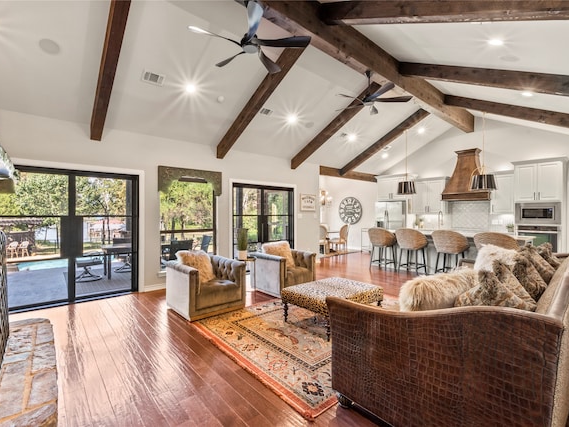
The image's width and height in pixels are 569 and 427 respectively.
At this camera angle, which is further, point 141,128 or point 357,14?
point 141,128

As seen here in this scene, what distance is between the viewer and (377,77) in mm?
4718

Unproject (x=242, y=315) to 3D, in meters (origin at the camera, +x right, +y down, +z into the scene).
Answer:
(-0.57, 1.36, 3.78)

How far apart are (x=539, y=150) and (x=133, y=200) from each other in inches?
358

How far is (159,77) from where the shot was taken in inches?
157

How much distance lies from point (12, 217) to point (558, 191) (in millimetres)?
9976

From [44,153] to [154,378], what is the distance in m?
3.71

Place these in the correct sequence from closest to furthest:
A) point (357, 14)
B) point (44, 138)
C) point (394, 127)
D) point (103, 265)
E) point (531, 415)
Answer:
point (531, 415), point (357, 14), point (44, 138), point (103, 265), point (394, 127)

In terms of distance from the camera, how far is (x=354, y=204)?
11349 mm

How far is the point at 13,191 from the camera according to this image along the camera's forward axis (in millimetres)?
2408

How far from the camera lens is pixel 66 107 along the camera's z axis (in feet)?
13.1

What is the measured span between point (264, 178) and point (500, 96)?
16.0ft

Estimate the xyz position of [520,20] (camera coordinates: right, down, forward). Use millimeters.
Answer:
(2095, -1718, 2618)

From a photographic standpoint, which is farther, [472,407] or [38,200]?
[38,200]

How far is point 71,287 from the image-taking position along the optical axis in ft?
14.0

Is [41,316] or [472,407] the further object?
[41,316]

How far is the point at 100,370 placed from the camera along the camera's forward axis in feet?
8.02

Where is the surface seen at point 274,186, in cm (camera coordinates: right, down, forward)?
(-26, -67, 707)

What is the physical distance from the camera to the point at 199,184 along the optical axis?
19.1 ft

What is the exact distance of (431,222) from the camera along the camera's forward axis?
28.8 ft

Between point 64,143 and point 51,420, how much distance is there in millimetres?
4159

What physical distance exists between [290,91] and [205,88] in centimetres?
150

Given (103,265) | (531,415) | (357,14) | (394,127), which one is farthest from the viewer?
(394,127)
